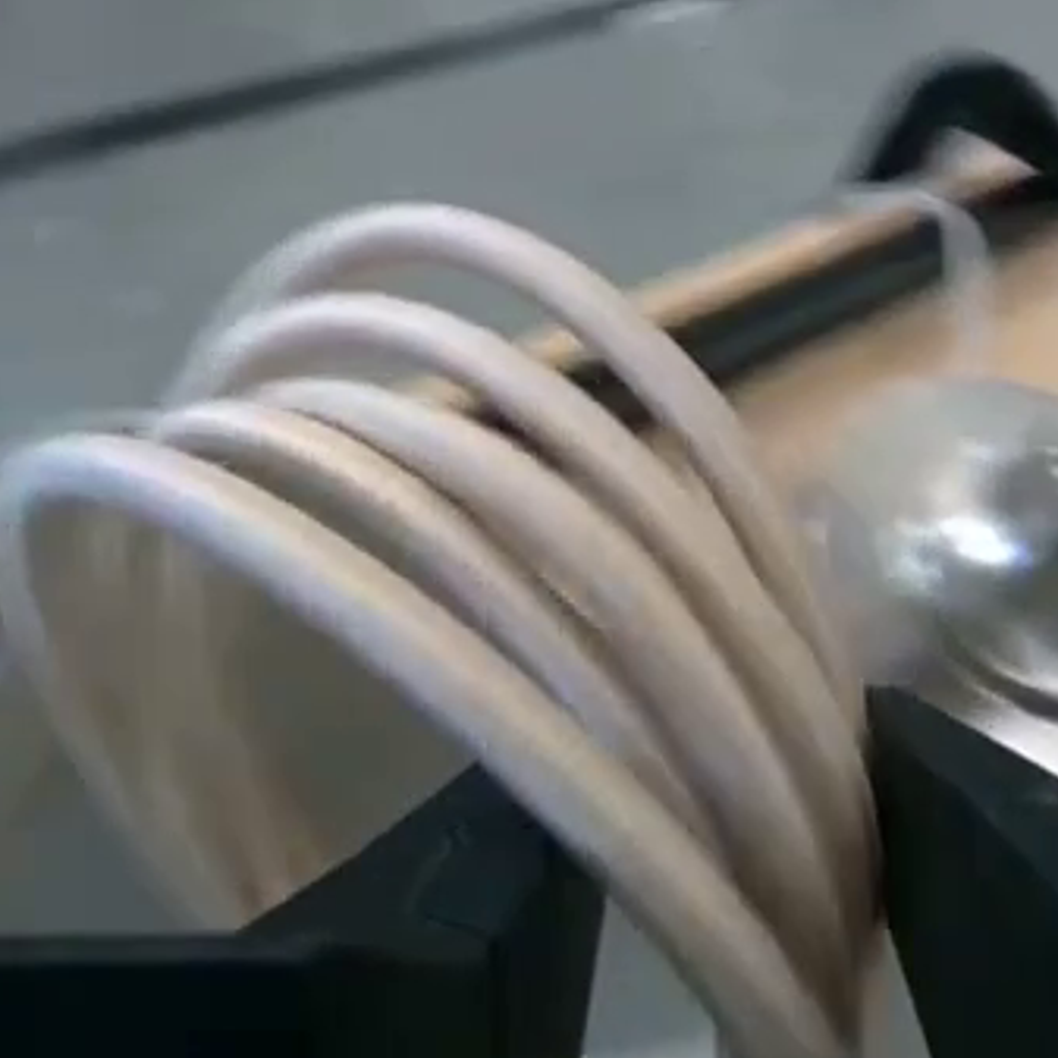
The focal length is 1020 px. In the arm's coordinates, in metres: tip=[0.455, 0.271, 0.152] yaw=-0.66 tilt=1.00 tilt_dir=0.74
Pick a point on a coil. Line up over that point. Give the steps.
Coil: pixel (733, 764)
Spot straight below the gripper: (740, 726)
Gap right in the picture ≈ -0.008 m
Gap up in the picture ≈ -0.015 m
Picture right, in the arm's axes = (cos(yaw), sin(yaw)) = (cos(-0.66), sin(-0.66)) = (0.790, -0.613)
Picture up, in the arm's axes = (-sin(yaw), cos(yaw)) = (0.613, 0.790)
Move = gap right · picture right + gap up · picture up = -0.008 · (0.790, -0.613) + (-0.015) · (0.613, 0.790) = (-0.016, -0.007) m
New position = tip + move = (0.455, 0.271) + (-0.016, -0.007) = (0.439, 0.264) m
Distance to move = √((-0.016)² + (-0.007)²) = 0.017 m
Lined up before the move (within 0.02 m)? 0.017 < 0.02, so yes
